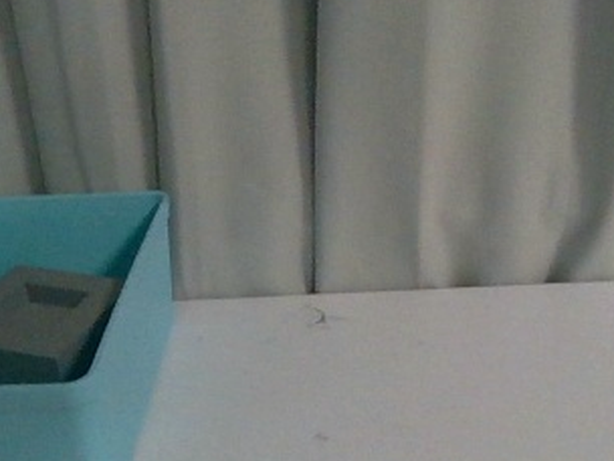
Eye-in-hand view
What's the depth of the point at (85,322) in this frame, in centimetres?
45.9 centimetres

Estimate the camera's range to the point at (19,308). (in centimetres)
47.3 centimetres

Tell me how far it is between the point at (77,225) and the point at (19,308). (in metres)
0.109 metres

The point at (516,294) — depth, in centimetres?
63.2 centimetres

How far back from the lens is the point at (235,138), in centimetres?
55.9 centimetres

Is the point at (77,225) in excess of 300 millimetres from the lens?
Yes

